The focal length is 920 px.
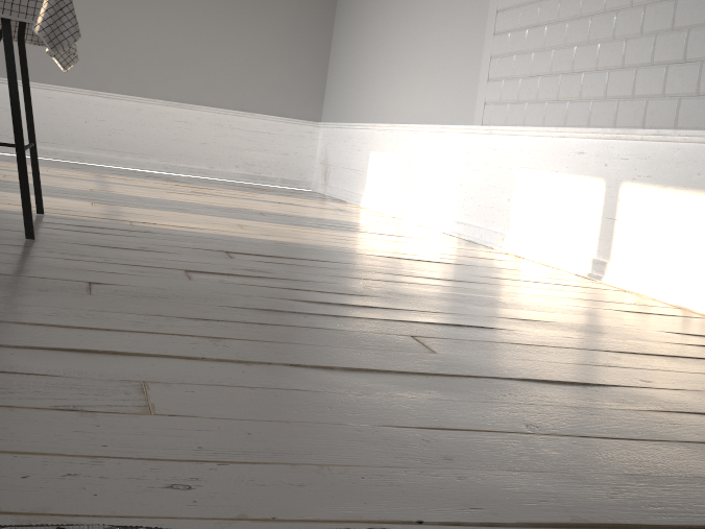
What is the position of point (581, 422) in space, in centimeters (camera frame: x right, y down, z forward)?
(35, 24, 147)

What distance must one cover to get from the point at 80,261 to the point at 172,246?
560 mm

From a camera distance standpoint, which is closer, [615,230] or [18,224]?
[18,224]

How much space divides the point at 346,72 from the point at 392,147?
58.8 inches

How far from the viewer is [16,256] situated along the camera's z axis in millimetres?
2294

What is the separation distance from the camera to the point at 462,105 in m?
5.09

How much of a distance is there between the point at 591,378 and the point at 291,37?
646 cm

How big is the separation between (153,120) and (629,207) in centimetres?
498

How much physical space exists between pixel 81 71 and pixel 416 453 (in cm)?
681

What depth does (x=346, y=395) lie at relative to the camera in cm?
143

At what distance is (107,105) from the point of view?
24.5ft

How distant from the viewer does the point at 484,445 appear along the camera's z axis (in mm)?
1278

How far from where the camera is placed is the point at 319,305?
2.21m

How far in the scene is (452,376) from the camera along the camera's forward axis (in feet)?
5.47

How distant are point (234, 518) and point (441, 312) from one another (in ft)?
4.80

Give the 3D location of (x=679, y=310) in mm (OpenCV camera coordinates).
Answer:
(1058, 144, 3053)

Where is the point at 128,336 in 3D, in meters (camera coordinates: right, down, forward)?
(-0.39, 0.12, 1.61)

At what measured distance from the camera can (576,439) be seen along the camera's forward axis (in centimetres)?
137

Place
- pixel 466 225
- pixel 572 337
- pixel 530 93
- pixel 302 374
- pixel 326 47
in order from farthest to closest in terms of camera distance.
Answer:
pixel 326 47 > pixel 466 225 > pixel 530 93 > pixel 572 337 > pixel 302 374

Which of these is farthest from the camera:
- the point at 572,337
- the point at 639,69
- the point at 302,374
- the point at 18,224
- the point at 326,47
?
the point at 326,47

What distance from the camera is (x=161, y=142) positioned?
7622mm

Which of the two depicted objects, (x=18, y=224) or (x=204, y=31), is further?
(x=204, y=31)

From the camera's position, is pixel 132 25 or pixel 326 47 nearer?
pixel 132 25
